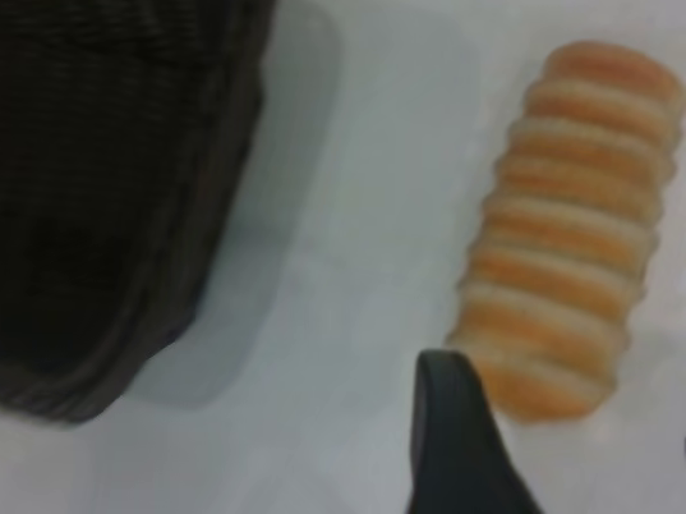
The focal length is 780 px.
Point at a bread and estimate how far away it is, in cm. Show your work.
Location: (551, 284)
Opposite edges: (512, 416), (623, 48)
Span in pixels = √((623 − 512)² + (416 − 48)²) = 384 px
True span ≈ 14.4 cm
Distance = focal length × true span ÷ span in pixels = 780 × 14.4 ÷ 384 = 29.2 cm
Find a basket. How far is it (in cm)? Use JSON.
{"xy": [65, 50], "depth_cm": 40.2}
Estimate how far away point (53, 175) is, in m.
0.388
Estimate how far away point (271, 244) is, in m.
0.359
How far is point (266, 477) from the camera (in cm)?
33.1
